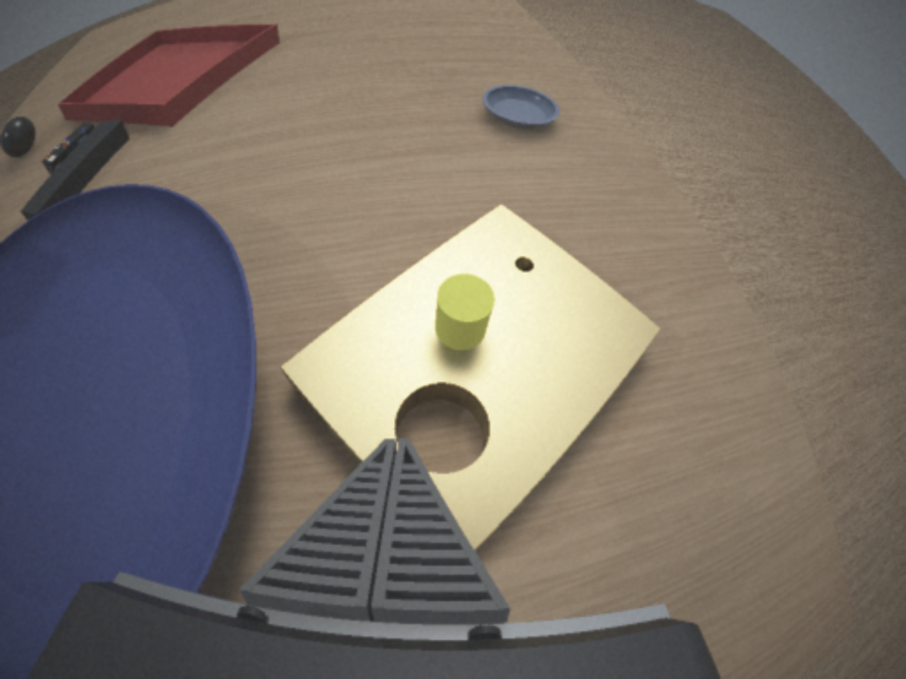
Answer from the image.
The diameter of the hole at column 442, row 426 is 0.035 meters.
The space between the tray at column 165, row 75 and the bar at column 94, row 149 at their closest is 0.020 meters.
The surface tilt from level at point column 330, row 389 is 0°.
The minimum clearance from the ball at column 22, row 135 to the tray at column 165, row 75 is 0.033 meters.
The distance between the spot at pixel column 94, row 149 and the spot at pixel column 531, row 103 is 0.343 meters.
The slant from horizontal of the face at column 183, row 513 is 22°.
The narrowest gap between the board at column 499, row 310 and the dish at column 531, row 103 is 0.097 meters.
